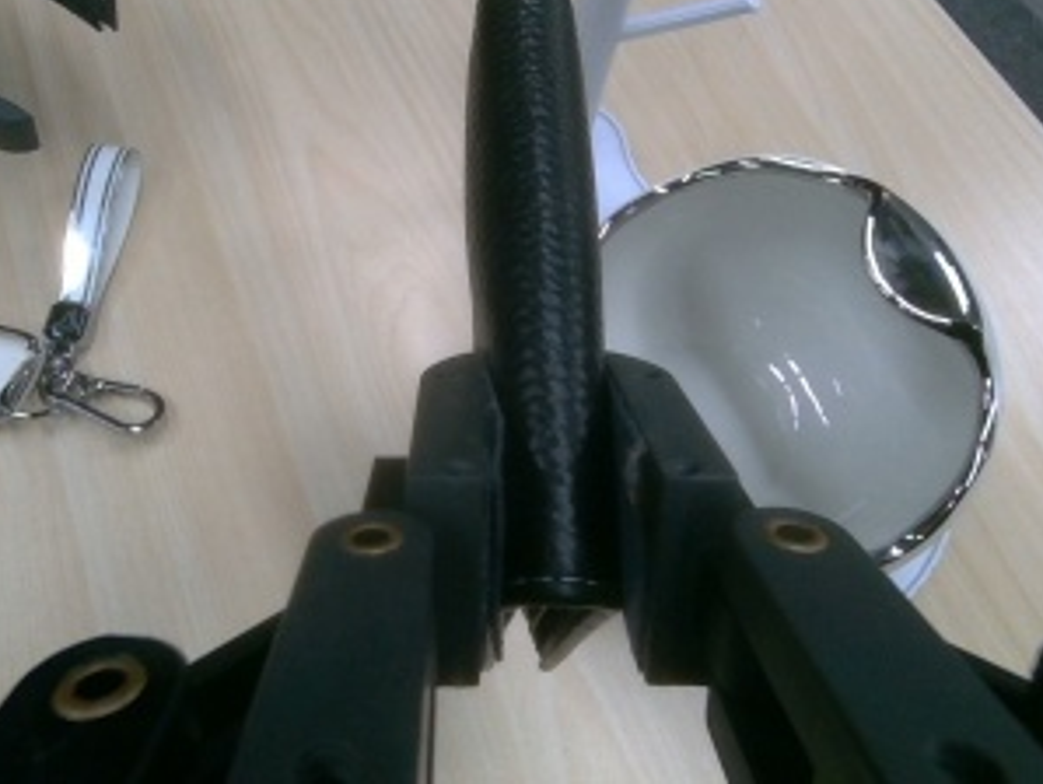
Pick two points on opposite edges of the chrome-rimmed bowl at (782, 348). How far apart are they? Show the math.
Actual size ≈ 11.9 cm
Opposite edges: (672, 184), (966, 493)
Size in the image = √((966 − 672)² + (493 − 184)²) = 427 px
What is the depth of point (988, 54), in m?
1.35
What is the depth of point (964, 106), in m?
0.39
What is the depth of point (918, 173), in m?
0.36
